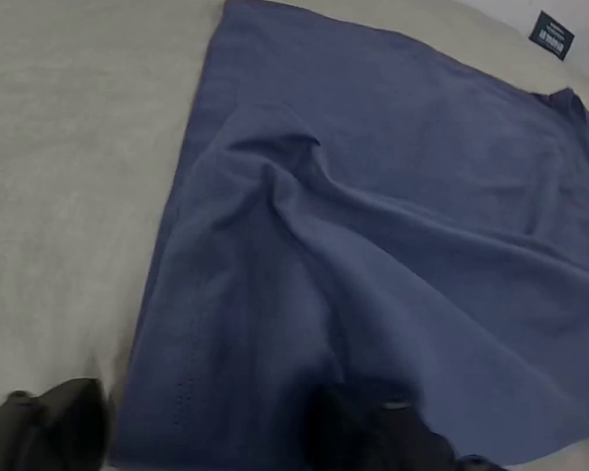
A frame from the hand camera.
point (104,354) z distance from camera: 9.9 centimeters.
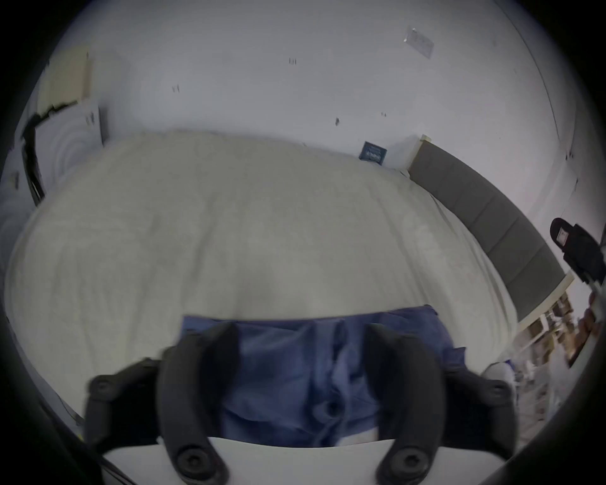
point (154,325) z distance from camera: 17.3 centimeters.
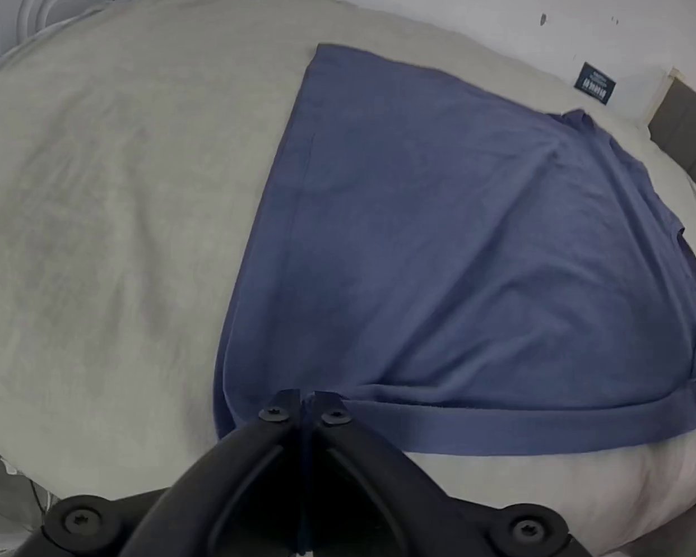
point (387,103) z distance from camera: 29.9 centimeters.
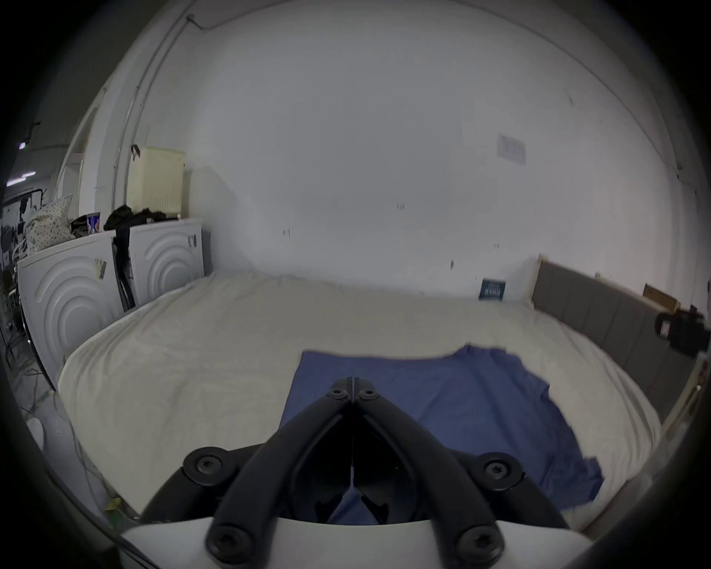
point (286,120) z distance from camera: 97.7 centimeters.
